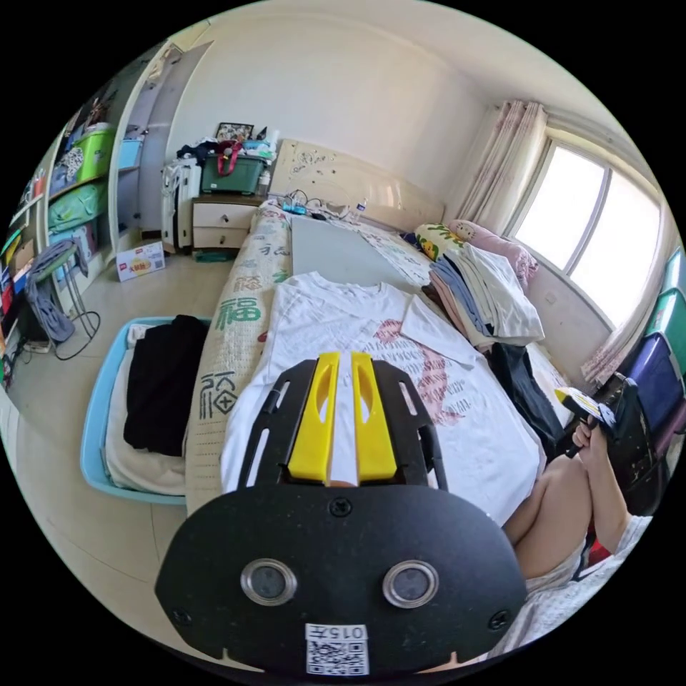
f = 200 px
depth of the spot at (236,292) ... 49 centimeters
depth margin the spot at (372,215) over the spot at (275,219) ... 108 centimeters
the spot at (257,313) range from camera ... 43 centimeters
Euclidean distance the spot at (320,212) to the spot at (236,292) ... 151 centimeters
